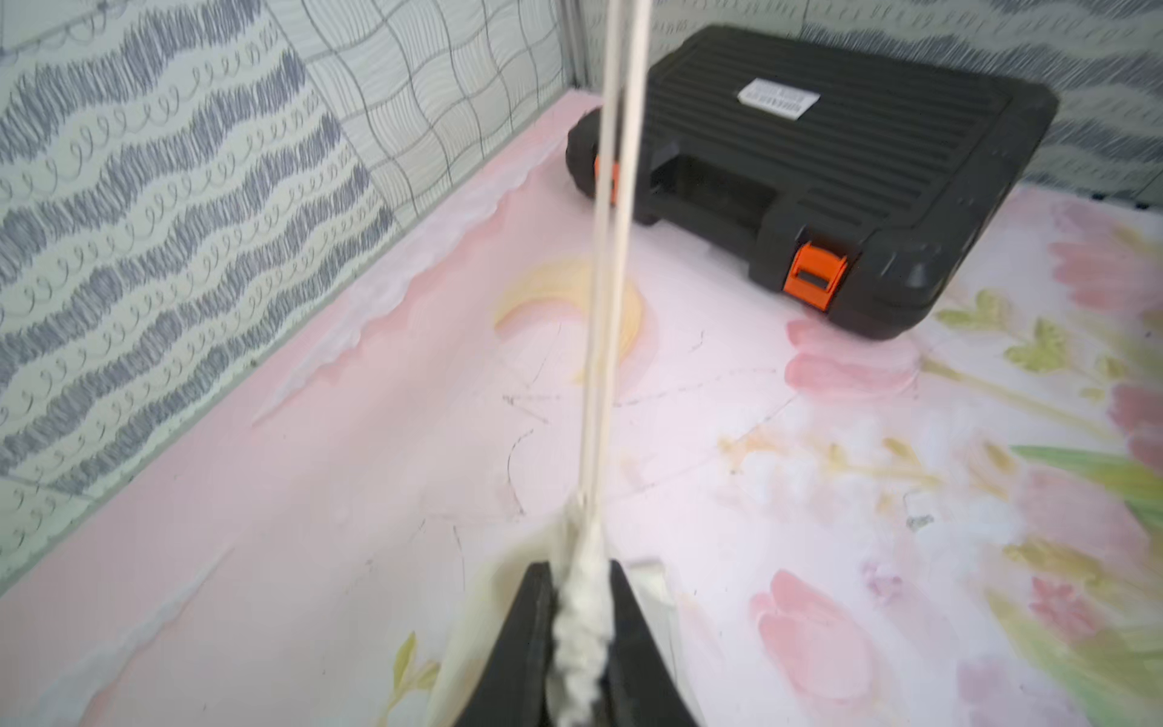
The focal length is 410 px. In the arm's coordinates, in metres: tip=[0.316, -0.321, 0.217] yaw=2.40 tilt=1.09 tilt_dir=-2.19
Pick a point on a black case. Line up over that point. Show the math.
Black case: at (881, 189)
Spot straight below the gripper: (574, 584)
Error right in the picture: about 0.217 m
Error up in the picture: about 0.269 m
Picture right, in the arm's axes = (cos(yaw), sin(yaw)) = (cos(2.40), sin(2.40)) = (-0.737, 0.675)
Picture up, in the arm's axes = (-sin(yaw), cos(yaw)) = (-0.675, -0.737)
Move = error right * picture right + error up * picture up = 0.217 * (-0.737, 0.675) + 0.269 * (-0.675, -0.737) = (-0.342, -0.052) m
New position = tip + move = (0.316, -0.321) + (-0.342, -0.052) = (-0.026, -0.373) m
Distance to move = sqrt((-0.342)^2 + (-0.052)^2) = 0.346 m
Lined up before the move (within 0.02 m)? 0.346 >= 0.02, so no
